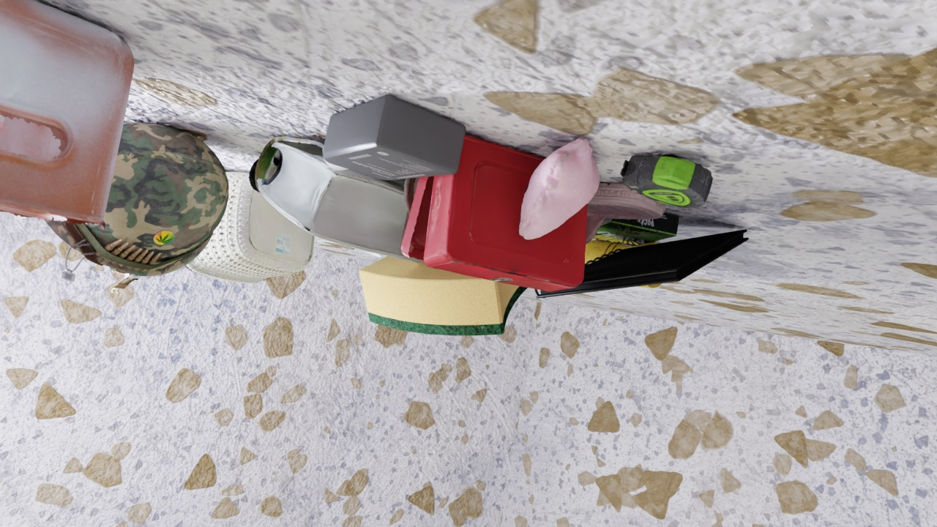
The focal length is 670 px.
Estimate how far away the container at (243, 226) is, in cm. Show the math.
Edges: (248, 173), (204, 274)
Actual span ≈ 18.8 cm
Span in pixels = √((248 − 204)² + (274 − 173)²) = 110 px
Depth = focal length × actual span / span in pixels = 670 × 18.8 / 110 = 114.5 cm
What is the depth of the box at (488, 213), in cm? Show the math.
Edges: (414, 195), (585, 235)
Actual span ≈ 17.3 cm
Span in pixels = √((585 − 414)² + (235 − 195)²) = 176 px
Depth = focal length × actual span / span in pixels = 670 × 17.3 / 176 = 65.9 cm
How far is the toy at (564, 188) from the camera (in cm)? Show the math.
Edges: (518, 232), (598, 168)
Actual span ≈ 9.0 cm
Span in pixels = √((598 − 518)² + (232 − 168)²) = 102 px
Depth = focal length × actual span / span in pixels = 670 × 9.0 / 102 = 59.1 cm
